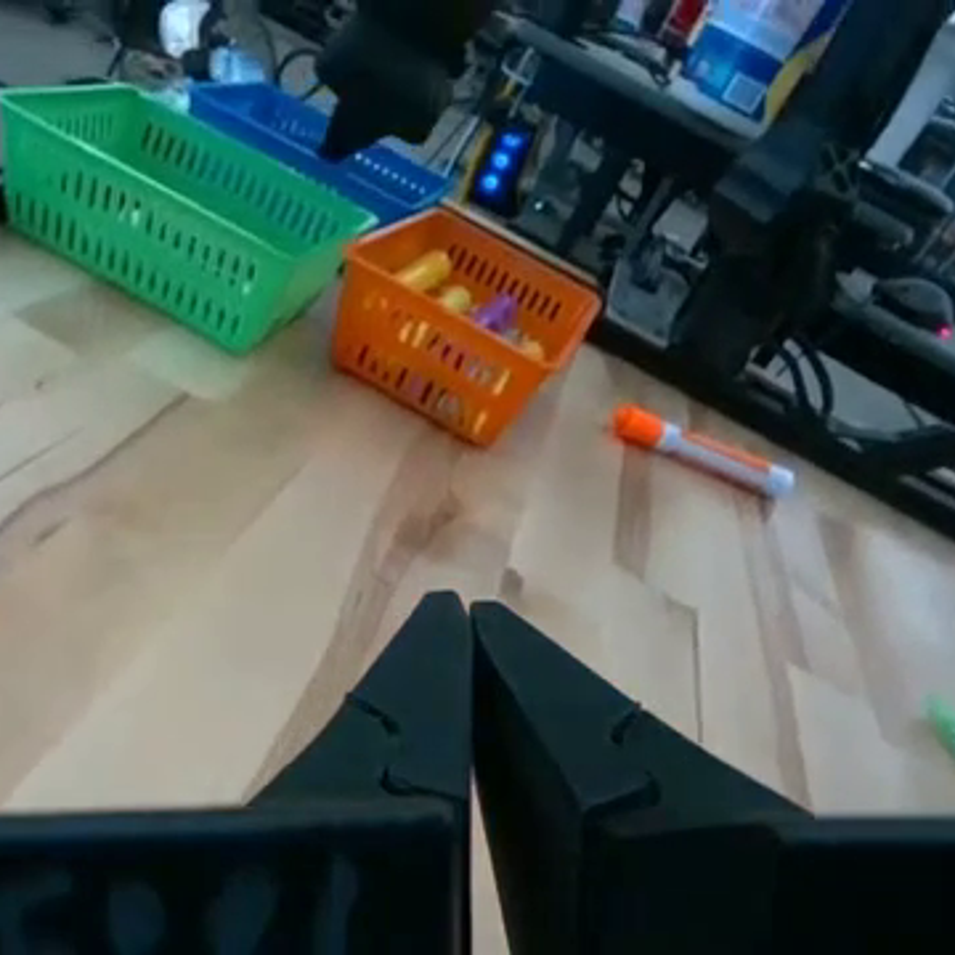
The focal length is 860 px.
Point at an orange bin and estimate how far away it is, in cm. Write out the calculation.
Pixel: (409, 346)
Edges: (346, 260), (549, 376)
Size in pixels = √((549 − 346)² + (376 − 260)²) = 234 px
True size ≈ 10.2 cm
Depth = focal length × true size / size in pixels = 860 × 10.2 / 234 = 37.5 cm
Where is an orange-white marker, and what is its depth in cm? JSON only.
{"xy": [640, 428], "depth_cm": 48.9}
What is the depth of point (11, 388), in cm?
29.9
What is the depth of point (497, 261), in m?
0.50
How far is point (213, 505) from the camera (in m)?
0.29
